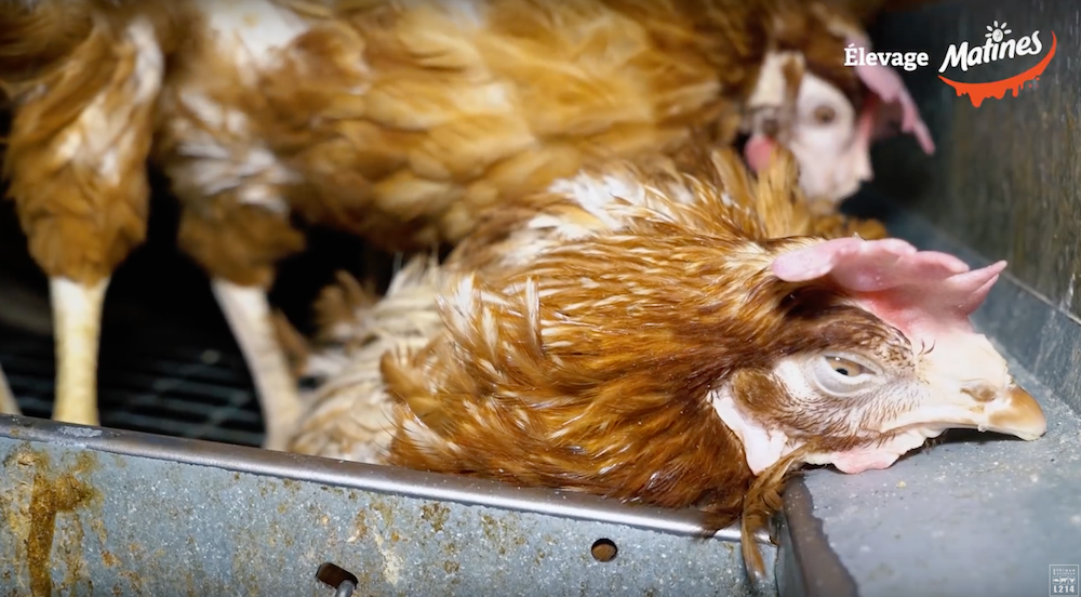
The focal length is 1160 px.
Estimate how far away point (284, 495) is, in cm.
24.6
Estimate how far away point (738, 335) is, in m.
0.251
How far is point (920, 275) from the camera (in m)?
0.239
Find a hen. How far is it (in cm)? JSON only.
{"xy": [664, 346], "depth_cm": 25.6}
